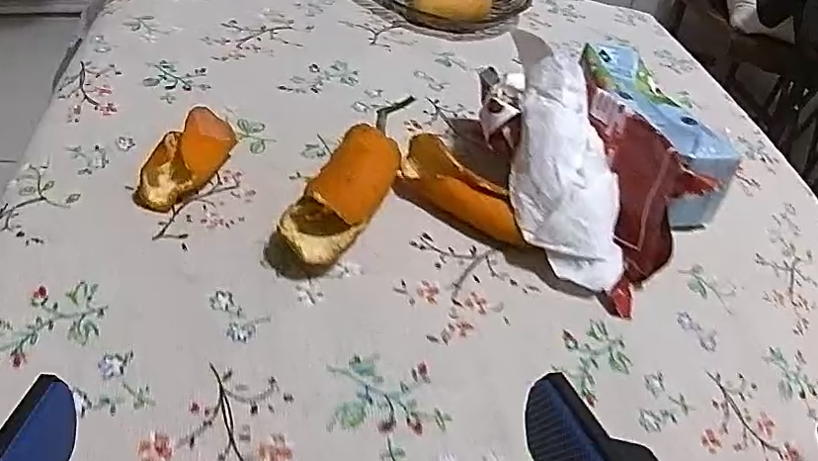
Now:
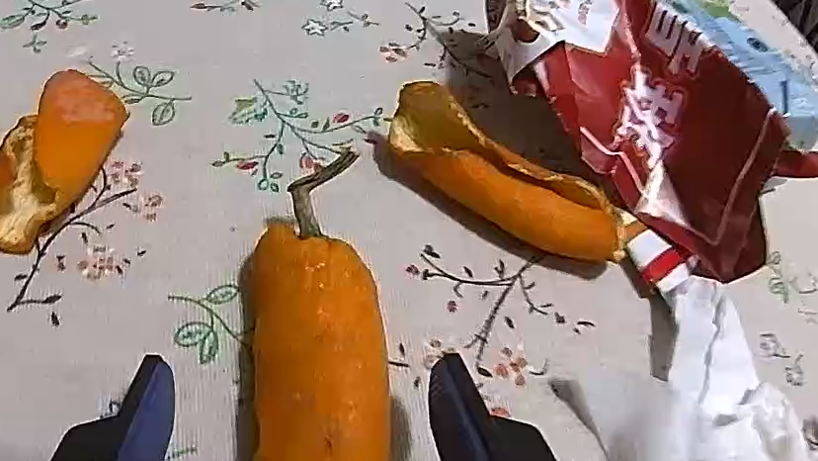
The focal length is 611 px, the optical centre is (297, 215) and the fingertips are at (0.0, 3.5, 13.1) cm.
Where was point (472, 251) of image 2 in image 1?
[455, 240]
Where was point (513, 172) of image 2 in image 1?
[480, 189]
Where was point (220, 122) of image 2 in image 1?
[295, 155]
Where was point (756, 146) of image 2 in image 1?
[660, 175]
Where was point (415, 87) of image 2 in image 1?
[419, 137]
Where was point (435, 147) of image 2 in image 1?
[430, 175]
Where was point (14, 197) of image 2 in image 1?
[160, 179]
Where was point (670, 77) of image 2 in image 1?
[606, 138]
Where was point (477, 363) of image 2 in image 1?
[452, 297]
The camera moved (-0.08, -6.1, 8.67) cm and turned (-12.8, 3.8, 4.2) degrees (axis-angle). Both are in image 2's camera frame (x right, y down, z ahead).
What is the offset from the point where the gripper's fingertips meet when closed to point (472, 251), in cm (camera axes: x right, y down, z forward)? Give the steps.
Same point in image 1: (455, 240)
Lens distortion: small
With the camera's turn undone = (455, 240) rotated by (12.8, -3.8, -4.2) degrees = (411, 93)
Disparity in y = 93 - 251 = -158 px
Pixels from centre = 93 - 215 = -122 px
Depth = (focal length * move down - pixels from centre * move ahead) / disparity = (611 * (-6.1) - (-122) * 8.67) / (-158) = (-3727.1 - (-1057.74)) / (-158) = -2669.36 / (-158) = 16.9 cm
Right of the camera: about 5.0 cm
Down from the camera: about 1.0 cm
Offset = (right, down, depth) - fingertips = (5.0, 1.0, 16.9) - (0.0, 3.5, 13.1) = (5.0, -2.5, 3.8) cm
If I closed now, would that point be between the fingertips? no
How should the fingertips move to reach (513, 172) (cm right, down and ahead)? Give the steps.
Same point in image 1: (480, 189)
Lens distortion: small
With the camera's turn undone = (480, 189) rotated by (12.8, -3.8, -4.2) degrees = (435, 38)
Disparity in y = 38 - 172 = -134 px
Pixels from centre = 38 - 215 = -177 px
Depth = (focal length * move down - pixels from centre * move ahead) / disparity = (611 * (-6.1) - (-177) * 8.67) / (-134) = (-3727.1 - (-1534.59)) / (-134) = -2192.51 / (-134) = 16.4 cm
Right of the camera: about 6.0 cm
Down from the camera: about -1.2 cm
Offset = (right, down, depth) - fingertips = (6.0, -1.2, 16.4) - (0.0, 3.5, 13.1) = (6.0, -4.7, 3.3) cm
If I closed now, would that point be between the fingertips? no
